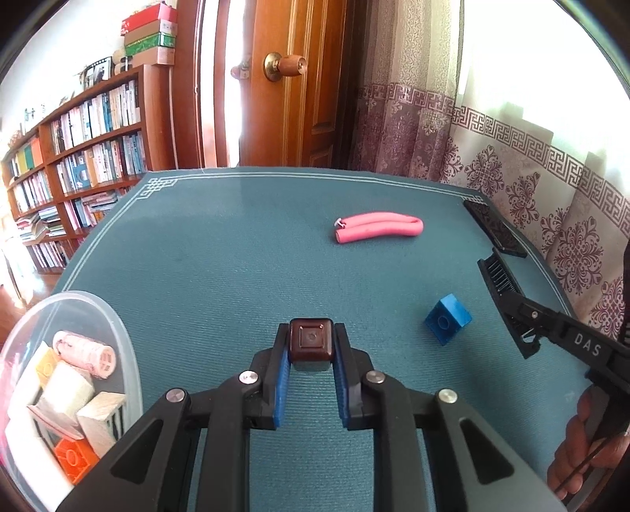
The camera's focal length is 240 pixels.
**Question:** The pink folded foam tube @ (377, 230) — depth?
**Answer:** Around 10.3 inches.

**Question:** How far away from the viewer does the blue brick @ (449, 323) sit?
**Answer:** Around 6.9 inches.

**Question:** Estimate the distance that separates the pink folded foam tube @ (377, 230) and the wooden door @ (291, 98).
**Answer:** Around 18.1 inches.

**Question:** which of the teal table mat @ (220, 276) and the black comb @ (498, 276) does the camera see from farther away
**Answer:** The teal table mat.

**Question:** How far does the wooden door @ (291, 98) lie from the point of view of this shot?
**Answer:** Around 19.3 inches.

